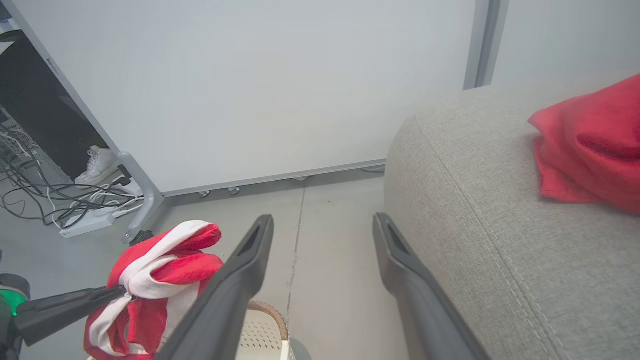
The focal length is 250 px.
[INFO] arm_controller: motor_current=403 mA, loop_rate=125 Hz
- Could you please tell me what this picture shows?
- A gripper holds a red and white cloth over a light-coloured basket, beside a grey upholstered piece of furniture with a red cloth on it.
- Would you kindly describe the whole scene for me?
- Two dark gripper fingers reach into view over a grey floor, while another gripper on the left holds a red and white cloth above a pale basket. A grey upholstered piece of furniture with a red cloth on top stands on the right. Behind them are white panels, with a tangle of cables and a white shoe off to the left.
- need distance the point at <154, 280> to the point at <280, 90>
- Approximately 52 cm.
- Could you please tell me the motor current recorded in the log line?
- 403 mA
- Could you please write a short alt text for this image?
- Robot gripper holding a striped red and white cloth near a grey upholstered seat.
